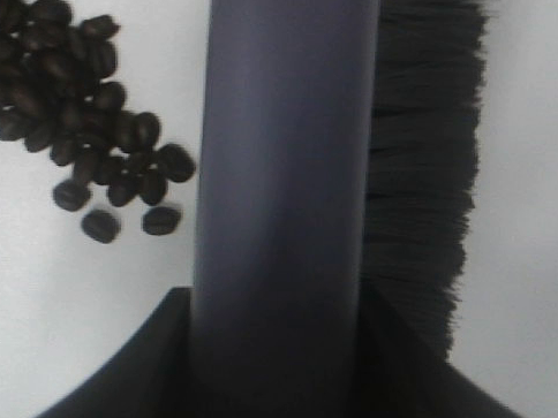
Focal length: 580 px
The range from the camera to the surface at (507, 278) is 18.0 cm.
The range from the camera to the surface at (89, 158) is 15.4 cm.
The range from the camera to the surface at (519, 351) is 18.6 cm.
